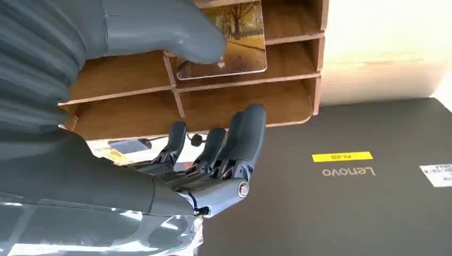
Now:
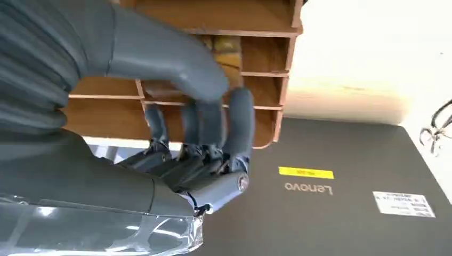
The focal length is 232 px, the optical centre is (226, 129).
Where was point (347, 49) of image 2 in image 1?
[368, 20]
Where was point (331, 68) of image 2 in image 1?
[352, 44]
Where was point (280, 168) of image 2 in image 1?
[314, 156]
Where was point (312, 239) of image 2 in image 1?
[363, 223]
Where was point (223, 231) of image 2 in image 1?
[266, 226]
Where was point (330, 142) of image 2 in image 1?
[360, 123]
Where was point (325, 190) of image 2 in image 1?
[366, 171]
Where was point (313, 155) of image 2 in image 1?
[345, 138]
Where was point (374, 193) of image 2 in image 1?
[421, 167]
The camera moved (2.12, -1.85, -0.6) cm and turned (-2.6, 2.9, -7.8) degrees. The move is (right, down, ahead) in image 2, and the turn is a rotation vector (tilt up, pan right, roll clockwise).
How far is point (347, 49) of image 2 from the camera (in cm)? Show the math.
In image 1: (368, 20)
Lens distortion: small
Without the rotation = (368, 20) rotated by (2.6, -2.9, 7.8) degrees = (369, 30)
Disparity in x = 369 - 347 = 22 px
Pixels from centre = 369 - 226 = 143 px
Depth = (focal length * move right - pixels from centre * move ahead) / disparity = (232 * 2.12 - 143 * (-0.6)) / 22 = (491.84 - (-85.8)) / 22 = 577.64 / 22 = 26.3 cm
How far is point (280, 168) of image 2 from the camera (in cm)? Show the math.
In image 1: (314, 156)
Lens distortion: small
Without the rotation = (314, 156) rotated by (2.6, -2.9, 7.8) degrees = (297, 156)
Disparity in x = 297 - 280 = 17 px
Pixels from centre = 297 - 226 = 71 px
Depth = (focal length * move right - pixels from centre * move ahead) / disparity = (232 * 2.12 - 71 * (-0.6)) / 17 = (491.84 - (-42.6)) / 17 = 534.44 / 17 = 31.4 cm
